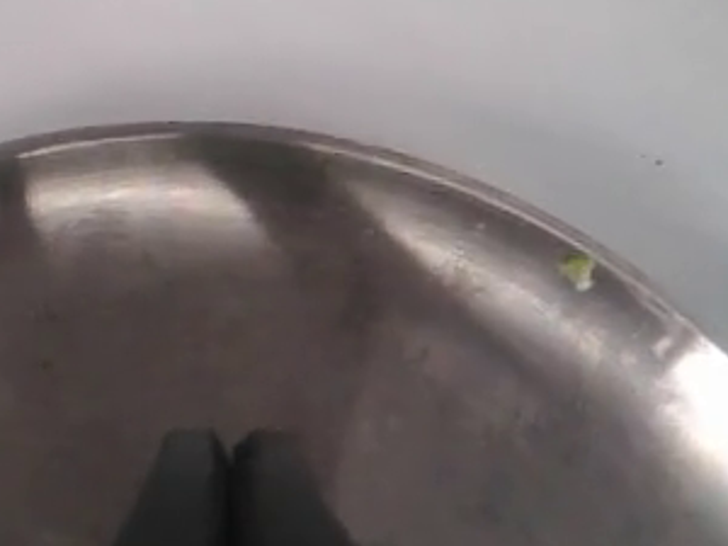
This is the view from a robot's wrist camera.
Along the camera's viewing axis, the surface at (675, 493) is 24 centimeters out.
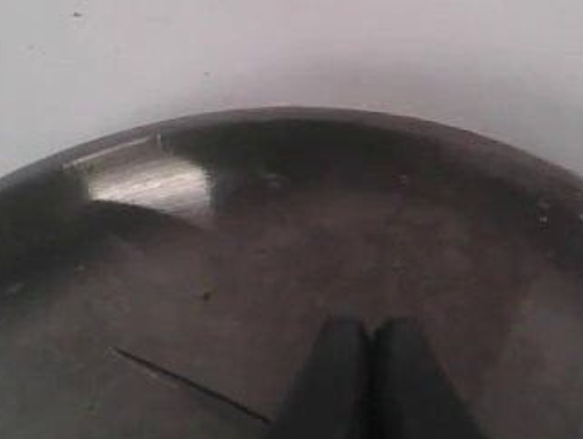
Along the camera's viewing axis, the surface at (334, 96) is 24 centimeters out.
